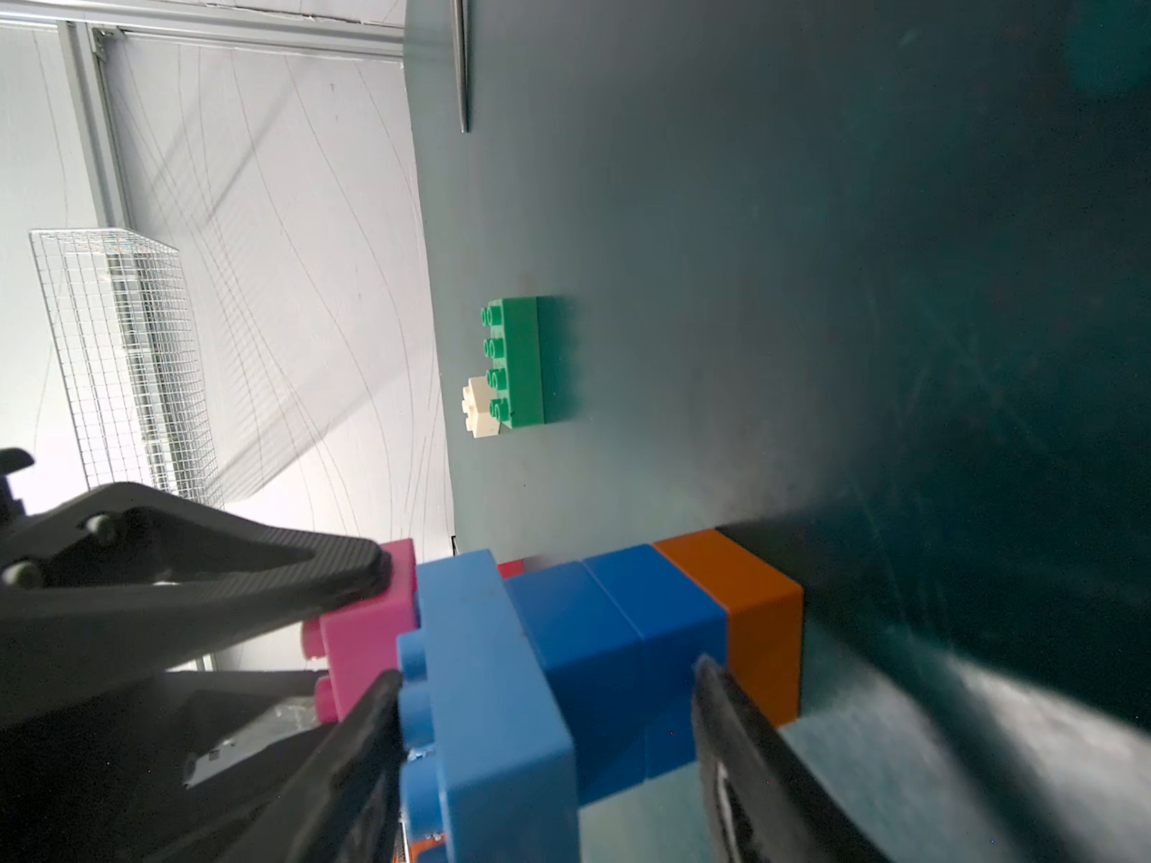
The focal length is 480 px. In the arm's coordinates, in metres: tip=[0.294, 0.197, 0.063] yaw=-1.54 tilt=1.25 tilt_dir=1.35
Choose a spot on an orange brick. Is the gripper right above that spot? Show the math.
Orange brick: at (747, 597)
Going straight down, the gripper lands at: (773, 639)
Error right in the picture: about 0.006 m, after correcting for the viewing angle (in raw pixels, the point is left of the landing spot)
Error up in the picture: about 0.016 m
Picture right, in the arm's axes = (cos(yaw), sin(yaw)) = (cos(-1.54), sin(-1.54)) = (0.031, -1.000)
Picture up, in the arm's axes = (-sin(yaw), cos(yaw)) = (1.000, 0.031)
Move = error right * picture right + error up * picture up = 0.006 * (0.031, -1.000) + 0.016 * (1.000, 0.031) = (0.016, -0.006) m
Goal = tip + move = (0.294, 0.197) + (0.016, -0.006) = (0.310, 0.191) m
Distance to move = sqrt(0.016^2 + (-0.006)^2) = 0.017 m
Lined up (within 0.02 m)? 0.017 < 0.02, so yes
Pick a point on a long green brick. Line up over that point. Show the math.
Long green brick: at (522, 362)
Going straight down, the gripper lands at: (773, 639)
Error right in the picture: about -0.165 m
Error up in the picture: about 0.044 m
Picture right, in the arm's axes = (cos(yaw), sin(yaw)) = (cos(-1.54), sin(-1.54)) = (0.031, -1.000)
Picture up, in the arm's axes = (-sin(yaw), cos(yaw)) = (1.000, 0.031)
Move = error right * picture right + error up * picture up = -0.165 * (0.031, -1.000) + 0.044 * (1.000, 0.031) = (0.039, 0.166) m
Goal = tip + move = (0.294, 0.197) + (0.039, 0.166) = (0.333, 0.363) m
Distance to move = sqrt(0.039^2 + 0.166^2) = 0.171 m
Lined up already (within 0.02 m)? 0.171 >= 0.02, so no
